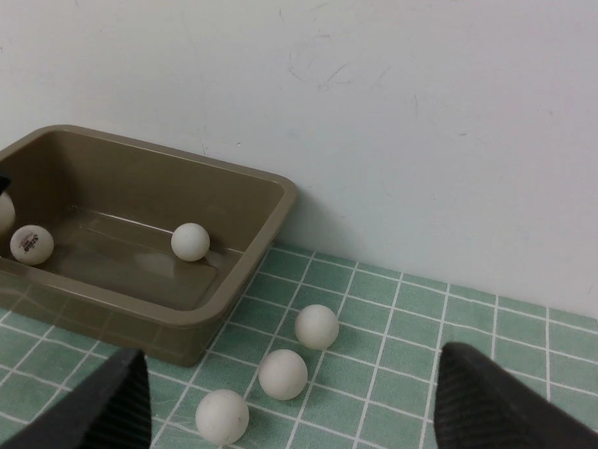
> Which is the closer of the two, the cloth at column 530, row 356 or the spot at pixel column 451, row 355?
the spot at pixel column 451, row 355
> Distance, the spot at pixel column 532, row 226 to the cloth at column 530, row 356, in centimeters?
roughly 11.8 cm
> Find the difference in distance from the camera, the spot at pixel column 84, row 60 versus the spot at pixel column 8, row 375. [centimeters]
roughly 11.2 cm
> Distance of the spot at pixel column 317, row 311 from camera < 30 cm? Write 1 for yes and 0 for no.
0
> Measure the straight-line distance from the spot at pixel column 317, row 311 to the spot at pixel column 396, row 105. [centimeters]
roughly 19.3 cm
